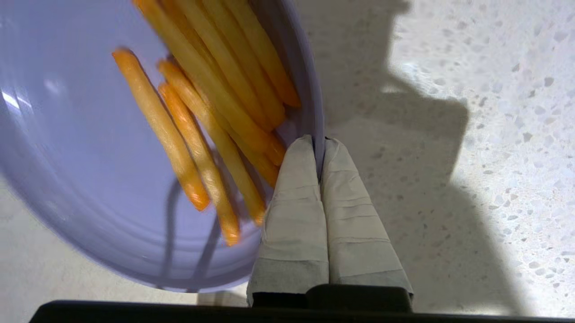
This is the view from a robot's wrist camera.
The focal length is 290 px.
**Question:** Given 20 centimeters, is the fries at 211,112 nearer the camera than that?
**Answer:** Yes

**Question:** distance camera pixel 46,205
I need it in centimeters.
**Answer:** 18.8 centimeters

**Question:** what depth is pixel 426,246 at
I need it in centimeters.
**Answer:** 15.4 centimeters

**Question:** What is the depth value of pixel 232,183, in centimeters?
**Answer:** 16.6 centimeters

